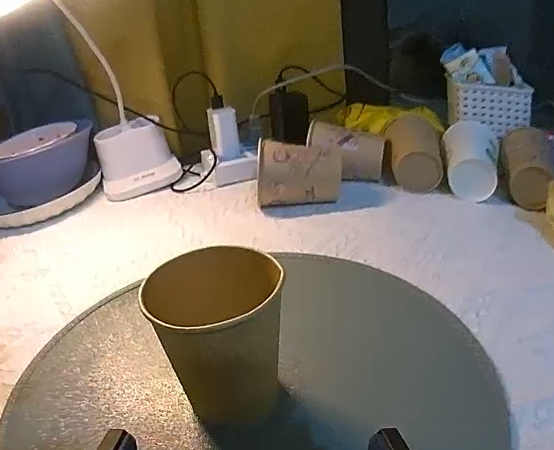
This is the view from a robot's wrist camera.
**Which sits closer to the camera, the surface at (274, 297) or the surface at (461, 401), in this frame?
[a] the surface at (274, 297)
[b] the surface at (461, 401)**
[a]

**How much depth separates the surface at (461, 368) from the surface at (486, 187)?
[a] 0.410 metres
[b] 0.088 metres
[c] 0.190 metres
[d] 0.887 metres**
[c]

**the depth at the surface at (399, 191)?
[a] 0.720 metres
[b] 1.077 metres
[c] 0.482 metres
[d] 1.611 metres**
[c]

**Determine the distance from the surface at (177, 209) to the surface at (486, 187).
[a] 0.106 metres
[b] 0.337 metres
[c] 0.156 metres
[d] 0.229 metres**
[b]

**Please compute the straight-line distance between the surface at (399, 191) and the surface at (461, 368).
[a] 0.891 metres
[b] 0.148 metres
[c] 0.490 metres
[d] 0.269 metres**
[d]

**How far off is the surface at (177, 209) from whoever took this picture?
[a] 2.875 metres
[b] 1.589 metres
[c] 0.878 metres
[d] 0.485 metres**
[d]

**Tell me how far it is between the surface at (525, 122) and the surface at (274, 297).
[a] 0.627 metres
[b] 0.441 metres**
[b]

